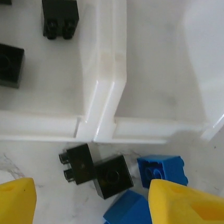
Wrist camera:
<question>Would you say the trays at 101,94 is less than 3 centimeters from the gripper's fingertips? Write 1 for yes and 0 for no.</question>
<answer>0</answer>
